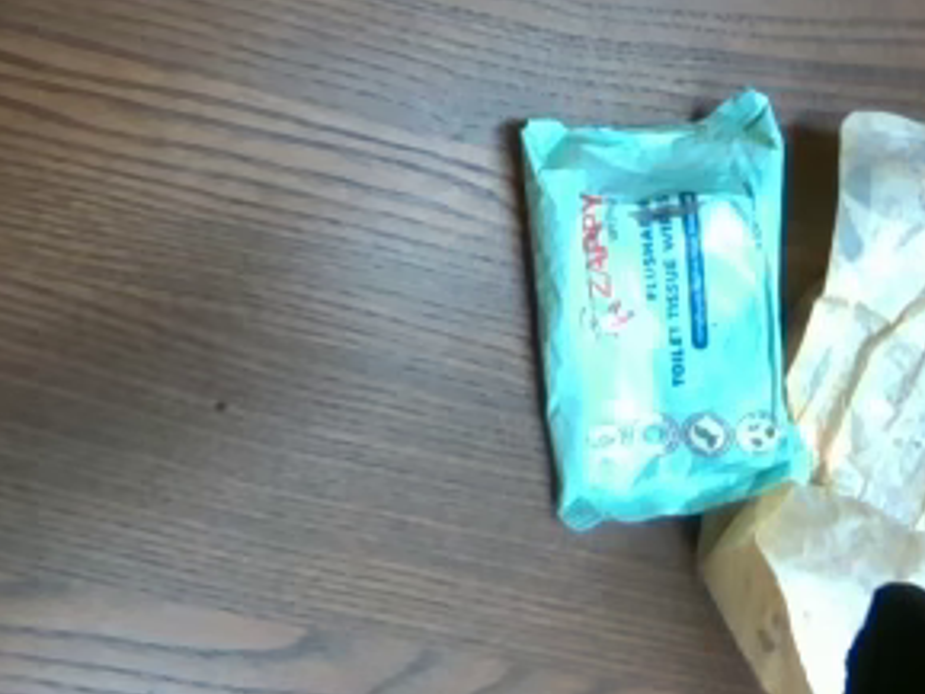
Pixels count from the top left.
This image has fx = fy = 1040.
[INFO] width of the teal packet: 6.9 cm
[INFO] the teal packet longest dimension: 11.9 cm
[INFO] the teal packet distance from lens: 30.6 cm
